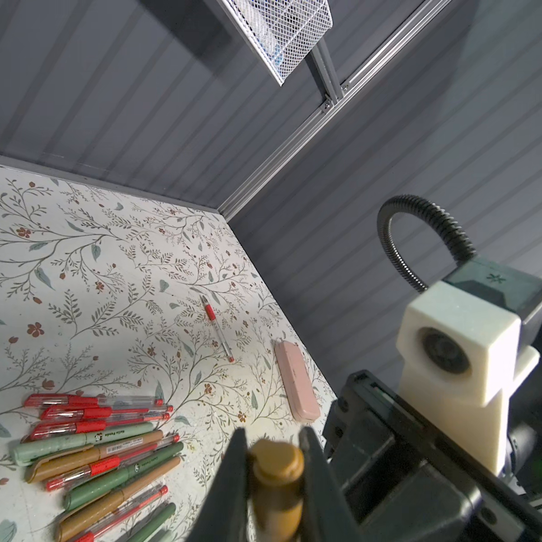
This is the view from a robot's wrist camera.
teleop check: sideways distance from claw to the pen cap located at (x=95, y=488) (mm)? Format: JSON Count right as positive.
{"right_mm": -163}

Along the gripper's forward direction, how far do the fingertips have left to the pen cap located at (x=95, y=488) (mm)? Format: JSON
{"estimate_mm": 103}

